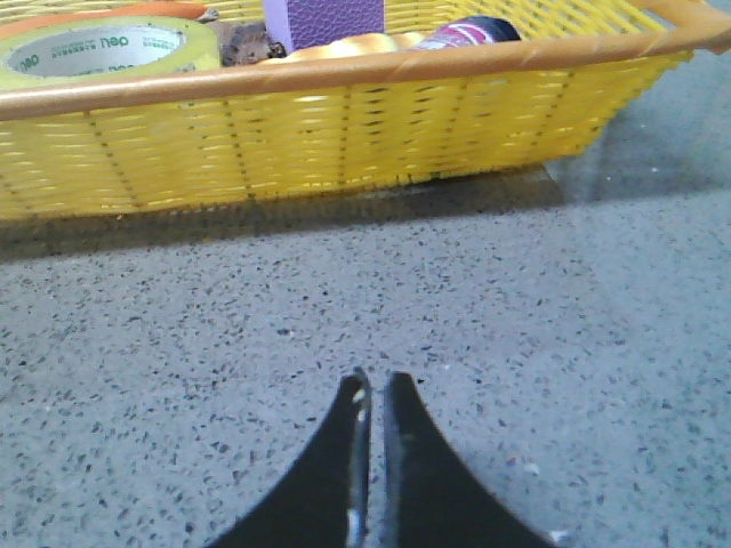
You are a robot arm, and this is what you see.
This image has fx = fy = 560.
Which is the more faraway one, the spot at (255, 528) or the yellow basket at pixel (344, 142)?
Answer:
yellow basket at pixel (344, 142)
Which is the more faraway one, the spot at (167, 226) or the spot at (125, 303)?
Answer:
spot at (167, 226)
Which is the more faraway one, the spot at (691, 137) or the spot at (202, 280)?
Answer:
spot at (691, 137)
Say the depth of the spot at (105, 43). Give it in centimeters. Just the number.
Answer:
30.0
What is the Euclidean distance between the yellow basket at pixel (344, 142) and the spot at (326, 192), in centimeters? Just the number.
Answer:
5.0
